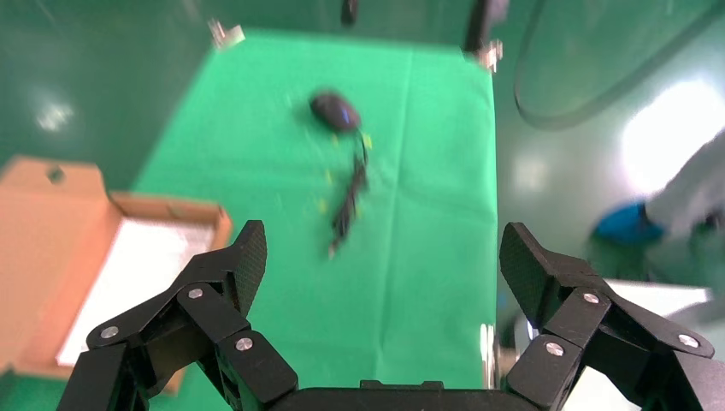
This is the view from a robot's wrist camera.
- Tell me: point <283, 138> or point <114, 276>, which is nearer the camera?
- Point <114, 276>.
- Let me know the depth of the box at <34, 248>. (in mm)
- 496 millimetres.
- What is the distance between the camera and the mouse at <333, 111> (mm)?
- 620 millimetres.
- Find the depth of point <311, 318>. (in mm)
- 487 millimetres.
